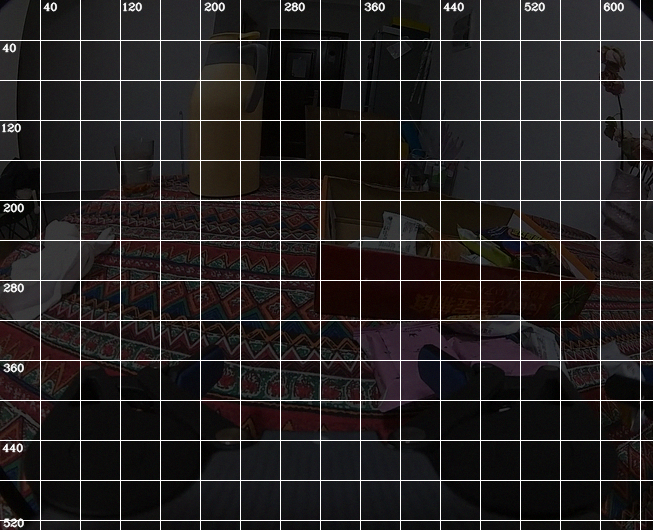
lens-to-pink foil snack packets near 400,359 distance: 19.8 cm
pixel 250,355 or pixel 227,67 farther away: pixel 227,67
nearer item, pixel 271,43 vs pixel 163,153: pixel 163,153
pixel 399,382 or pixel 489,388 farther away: pixel 399,382
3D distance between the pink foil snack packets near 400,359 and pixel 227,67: 51.1 cm
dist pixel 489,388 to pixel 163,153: 303.0 cm
